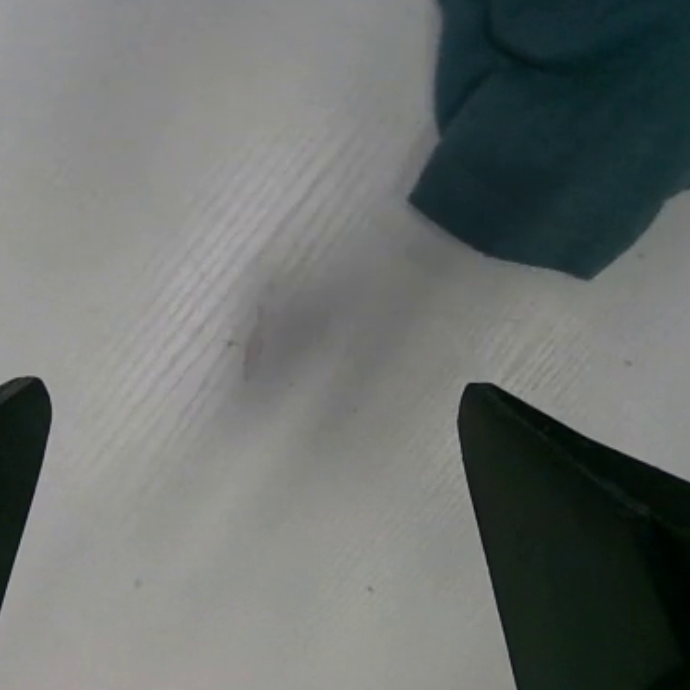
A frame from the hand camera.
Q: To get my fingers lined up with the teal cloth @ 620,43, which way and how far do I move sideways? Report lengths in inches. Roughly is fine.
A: right by 4in
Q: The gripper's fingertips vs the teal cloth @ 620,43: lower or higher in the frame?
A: lower
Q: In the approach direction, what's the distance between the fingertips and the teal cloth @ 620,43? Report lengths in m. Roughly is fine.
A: around 0.12m
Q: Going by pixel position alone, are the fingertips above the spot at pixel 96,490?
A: yes
